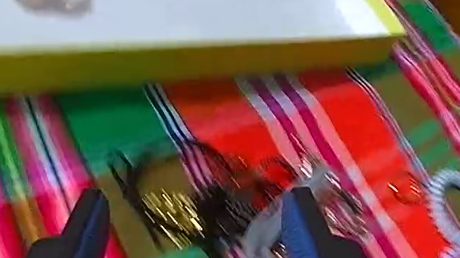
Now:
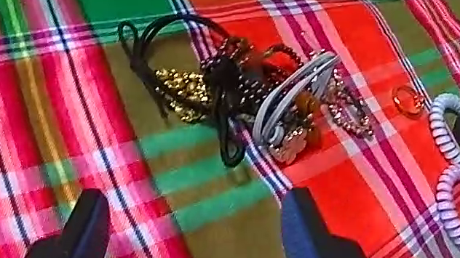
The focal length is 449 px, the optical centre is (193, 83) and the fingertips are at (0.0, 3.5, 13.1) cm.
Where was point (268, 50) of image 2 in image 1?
[260, 163]
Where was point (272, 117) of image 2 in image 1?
[264, 239]
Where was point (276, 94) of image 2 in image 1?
[268, 212]
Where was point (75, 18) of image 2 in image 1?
[66, 149]
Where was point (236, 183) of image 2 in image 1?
out of view
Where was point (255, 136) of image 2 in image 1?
[247, 256]
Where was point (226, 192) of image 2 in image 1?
out of view
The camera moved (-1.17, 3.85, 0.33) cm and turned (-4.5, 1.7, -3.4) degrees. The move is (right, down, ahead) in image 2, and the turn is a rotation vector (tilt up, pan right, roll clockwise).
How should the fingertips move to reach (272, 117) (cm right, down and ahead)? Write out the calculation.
Same point in image 1: (264, 239)
Lens distortion: too large to triangulate
Depth by eye ≈ 16.9 cm
Right of the camera = (x - centre x) * depth / focal length = (272 - 193) * 16.9 / 449 = 3.0 cm
Down from the camera = (y - centre y) * depth / focal length = (117 - 83) * 16.9 / 449 = 1.3 cm
From the fingertips = (right, down, depth) - fingertips = (3.0, 1.3, 16.9) - (0.0, 3.5, 13.1) = (3.0, -2.2, 3.8) cm
Between the fingers? no
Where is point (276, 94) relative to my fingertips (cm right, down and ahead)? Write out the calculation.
Same point in image 1: (268, 212)
Lens distortion: too large to triangulate
Depth by eye ≈ 17.1 cm
Right of the camera = (x - centre x) * depth / focal length = (276 - 193) * 17.1 / 449 = 3.2 cm
Down from the camera = (y - centre y) * depth / focal length = (94 - 83) * 17.1 / 449 = 0.4 cm
From the fingertips = (right, down, depth) - fingertips = (3.2, 0.4, 17.1) - (0.0, 3.5, 13.1) = (3.2, -3.1, 4.0) cm
Between the fingers? no
